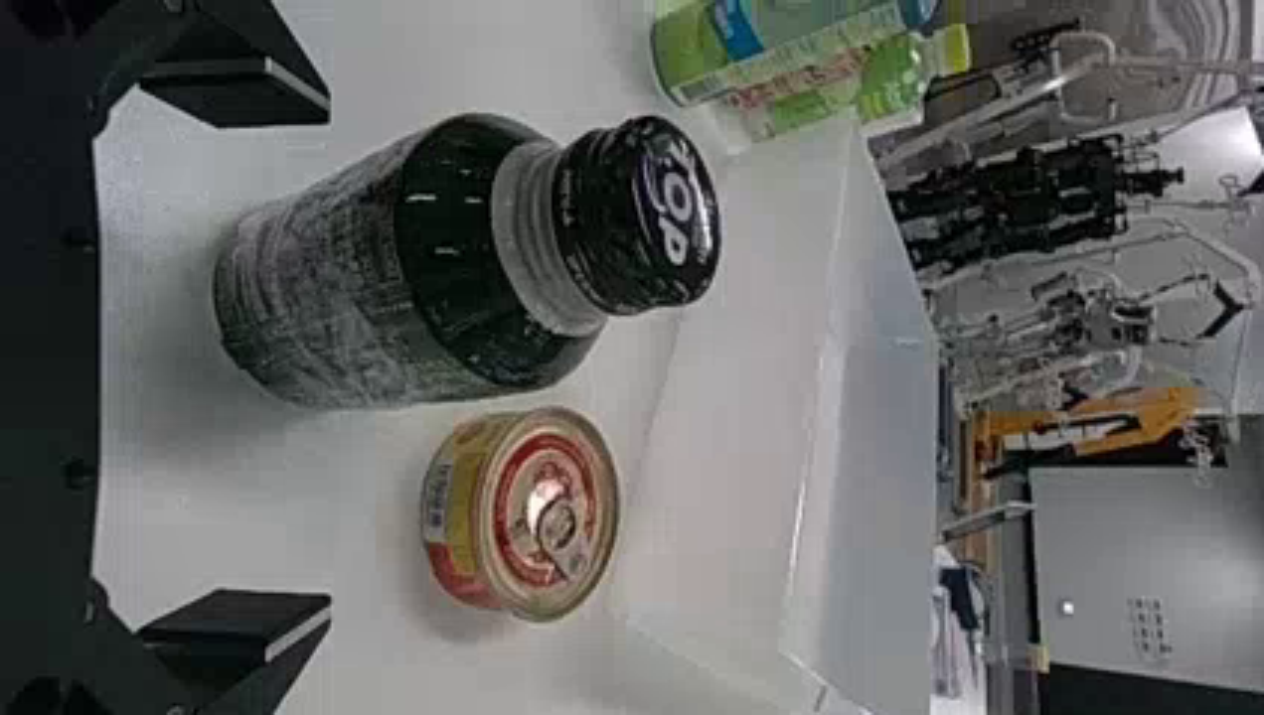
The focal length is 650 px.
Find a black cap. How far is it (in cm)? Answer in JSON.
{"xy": [633, 215], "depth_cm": 11.8}
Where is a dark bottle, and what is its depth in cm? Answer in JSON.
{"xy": [320, 293], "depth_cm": 14.6}
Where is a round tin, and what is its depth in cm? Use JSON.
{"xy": [523, 516], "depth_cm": 22.8}
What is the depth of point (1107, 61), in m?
2.834
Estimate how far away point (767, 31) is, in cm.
34.6
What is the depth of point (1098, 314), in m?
3.286
